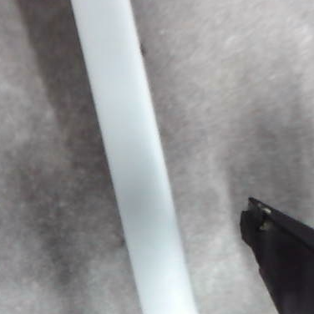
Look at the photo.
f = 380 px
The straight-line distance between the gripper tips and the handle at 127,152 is 0.9 in.
